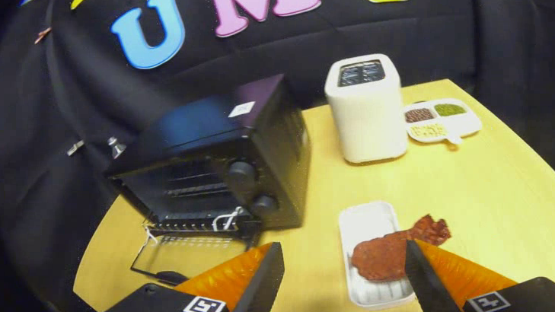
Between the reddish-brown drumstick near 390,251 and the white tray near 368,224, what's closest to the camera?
The reddish-brown drumstick
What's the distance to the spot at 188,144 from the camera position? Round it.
Approximately 31 cm
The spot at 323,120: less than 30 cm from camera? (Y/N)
N
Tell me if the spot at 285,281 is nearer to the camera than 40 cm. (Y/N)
Y
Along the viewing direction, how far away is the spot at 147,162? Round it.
Approximately 34 cm
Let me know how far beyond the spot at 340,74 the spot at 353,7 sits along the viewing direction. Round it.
Approximately 21 cm
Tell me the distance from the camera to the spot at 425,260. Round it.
Approximately 10 cm
